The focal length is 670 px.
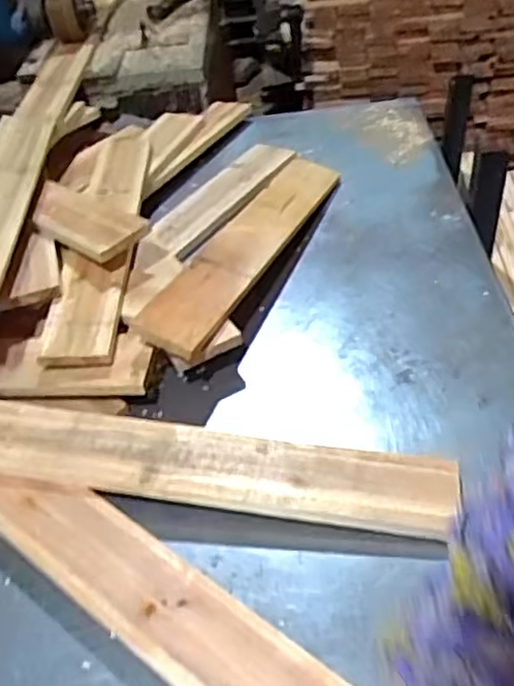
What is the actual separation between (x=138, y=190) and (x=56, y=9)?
0.544 meters

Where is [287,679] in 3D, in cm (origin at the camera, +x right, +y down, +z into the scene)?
(2.2, 24.6, 49.3)

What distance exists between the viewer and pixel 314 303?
0.836 metres

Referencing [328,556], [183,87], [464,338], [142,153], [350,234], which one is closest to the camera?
[328,556]

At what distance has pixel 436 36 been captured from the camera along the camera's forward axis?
1785 millimetres

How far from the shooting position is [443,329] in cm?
78.9

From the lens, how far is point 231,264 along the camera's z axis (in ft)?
2.681

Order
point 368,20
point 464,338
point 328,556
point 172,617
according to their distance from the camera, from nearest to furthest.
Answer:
point 172,617 → point 328,556 → point 464,338 → point 368,20

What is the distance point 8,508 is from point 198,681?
241 mm

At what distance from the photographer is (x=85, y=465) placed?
63.3cm

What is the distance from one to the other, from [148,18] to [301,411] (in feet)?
3.365

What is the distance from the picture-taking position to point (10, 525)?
1.981ft

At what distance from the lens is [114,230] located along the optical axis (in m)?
0.813

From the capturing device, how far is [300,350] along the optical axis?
0.775 meters

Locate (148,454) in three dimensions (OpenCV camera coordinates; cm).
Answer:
(-10.4, 10.7, 63.9)

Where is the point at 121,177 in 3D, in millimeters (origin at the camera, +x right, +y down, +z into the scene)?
(-200, -243, 977)

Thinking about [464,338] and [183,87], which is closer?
[464,338]

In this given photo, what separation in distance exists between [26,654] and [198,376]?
327mm

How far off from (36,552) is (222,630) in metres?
0.181

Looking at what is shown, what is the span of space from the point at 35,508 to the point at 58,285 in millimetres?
278

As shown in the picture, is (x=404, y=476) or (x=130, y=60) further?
(x=130, y=60)

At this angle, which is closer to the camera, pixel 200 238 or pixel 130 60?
pixel 200 238

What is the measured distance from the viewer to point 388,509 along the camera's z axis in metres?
0.593
